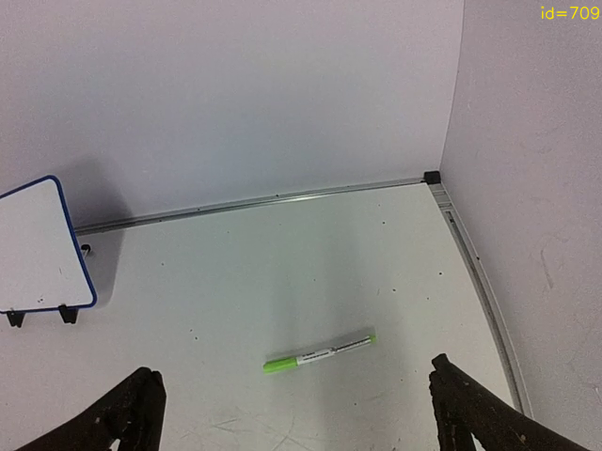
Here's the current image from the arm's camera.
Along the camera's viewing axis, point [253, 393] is 35.1 centimeters out.
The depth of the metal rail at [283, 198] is 57.1 centimeters.
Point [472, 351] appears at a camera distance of 34.0 centimeters.
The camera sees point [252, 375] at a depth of 36.7 centimeters.
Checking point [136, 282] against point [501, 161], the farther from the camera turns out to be point [136, 282].
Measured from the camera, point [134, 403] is 7.4 centimeters away.
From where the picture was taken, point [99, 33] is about 33.9 centimeters away.
